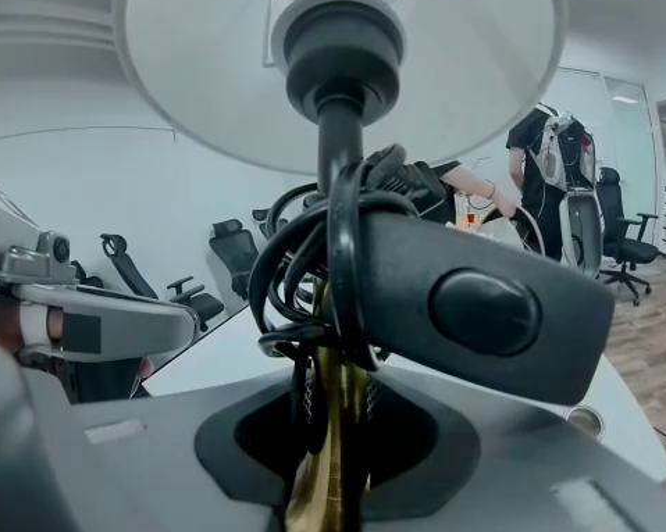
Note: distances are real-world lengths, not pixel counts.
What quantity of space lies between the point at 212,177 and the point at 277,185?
966 mm

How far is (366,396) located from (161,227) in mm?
2099

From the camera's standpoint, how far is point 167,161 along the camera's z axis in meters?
1.512

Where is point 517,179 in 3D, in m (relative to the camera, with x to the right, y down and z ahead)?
(0.977, -0.463, 0.833)

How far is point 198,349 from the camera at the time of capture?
1.583 ft

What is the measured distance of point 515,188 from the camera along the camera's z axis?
1.620 metres

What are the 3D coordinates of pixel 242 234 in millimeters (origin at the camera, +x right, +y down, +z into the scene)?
(-961, -337, 2139)

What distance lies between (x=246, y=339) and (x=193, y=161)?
2.074m

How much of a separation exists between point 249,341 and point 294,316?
1.625 ft

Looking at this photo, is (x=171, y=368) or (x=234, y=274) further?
(x=234, y=274)

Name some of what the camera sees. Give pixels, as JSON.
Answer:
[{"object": "shade", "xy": [488, 38]}]

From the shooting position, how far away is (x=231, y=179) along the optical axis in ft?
7.029

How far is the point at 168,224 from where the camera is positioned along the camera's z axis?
1.573m

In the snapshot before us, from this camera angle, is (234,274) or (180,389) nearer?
(180,389)

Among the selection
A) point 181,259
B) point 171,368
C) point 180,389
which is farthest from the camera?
point 181,259

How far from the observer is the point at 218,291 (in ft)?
6.551

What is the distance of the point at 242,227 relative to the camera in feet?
7.114

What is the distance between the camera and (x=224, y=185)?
6.779ft
